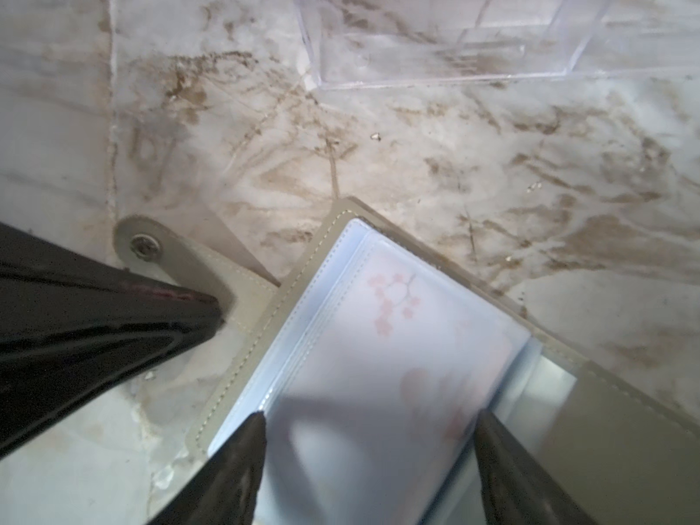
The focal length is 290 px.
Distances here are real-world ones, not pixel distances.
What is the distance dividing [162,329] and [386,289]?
75 mm

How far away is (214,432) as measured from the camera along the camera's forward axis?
4.56 inches

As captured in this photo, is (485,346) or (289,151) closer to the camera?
(485,346)

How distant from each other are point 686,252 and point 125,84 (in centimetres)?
23.7

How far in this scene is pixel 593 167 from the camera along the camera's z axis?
105mm

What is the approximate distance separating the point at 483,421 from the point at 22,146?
8.61 inches

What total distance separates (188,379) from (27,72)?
0.16m

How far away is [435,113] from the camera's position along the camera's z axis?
0.382ft

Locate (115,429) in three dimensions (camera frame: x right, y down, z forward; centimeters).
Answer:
(-9.1, 6.1, 12.3)

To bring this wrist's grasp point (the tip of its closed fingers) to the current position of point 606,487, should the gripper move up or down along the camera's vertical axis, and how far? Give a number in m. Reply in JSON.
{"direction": "down", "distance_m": 0.018}

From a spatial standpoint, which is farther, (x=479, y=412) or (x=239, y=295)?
(x=239, y=295)

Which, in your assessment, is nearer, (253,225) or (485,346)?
(485,346)

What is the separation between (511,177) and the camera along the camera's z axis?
0.358ft

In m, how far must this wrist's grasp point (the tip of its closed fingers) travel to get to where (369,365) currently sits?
0.02

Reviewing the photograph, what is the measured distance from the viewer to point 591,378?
0.10 meters

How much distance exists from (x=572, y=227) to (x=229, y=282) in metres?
0.13

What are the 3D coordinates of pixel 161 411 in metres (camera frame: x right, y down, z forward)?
(-0.073, 0.054, 0.120)

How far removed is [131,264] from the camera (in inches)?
5.09

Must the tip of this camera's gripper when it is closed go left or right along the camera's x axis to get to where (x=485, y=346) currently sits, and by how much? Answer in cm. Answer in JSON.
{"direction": "right", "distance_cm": 3.6}

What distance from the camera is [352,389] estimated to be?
9.8cm

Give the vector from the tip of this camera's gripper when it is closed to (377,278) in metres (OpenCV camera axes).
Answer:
(0.002, -0.045, 0.006)

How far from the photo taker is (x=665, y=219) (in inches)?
3.89

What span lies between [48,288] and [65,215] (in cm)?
8.6

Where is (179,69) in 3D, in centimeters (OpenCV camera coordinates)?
(-7.5, -8.0, 13.7)

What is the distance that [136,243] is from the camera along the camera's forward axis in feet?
0.43
